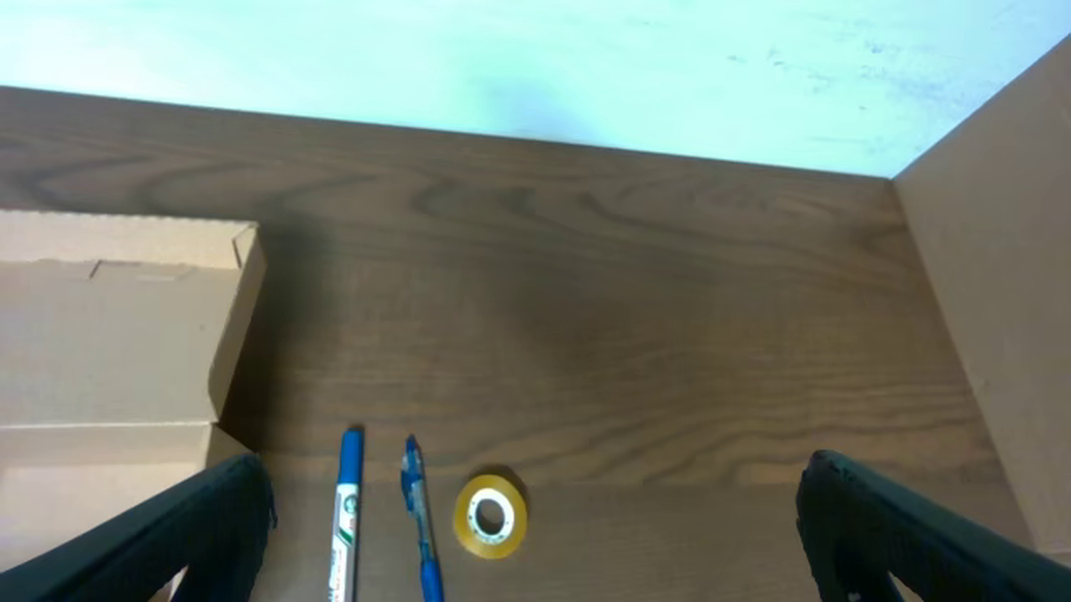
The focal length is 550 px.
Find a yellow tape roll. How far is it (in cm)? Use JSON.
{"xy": [489, 487], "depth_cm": 40.5}
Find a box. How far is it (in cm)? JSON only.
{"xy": [128, 290], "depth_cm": 37.0}
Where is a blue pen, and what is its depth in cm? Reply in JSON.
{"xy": [414, 492], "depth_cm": 40.5}
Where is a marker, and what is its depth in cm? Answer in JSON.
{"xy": [352, 459], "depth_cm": 40.2}
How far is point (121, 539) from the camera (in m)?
0.064
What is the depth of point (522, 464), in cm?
43.0
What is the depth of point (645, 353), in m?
0.492
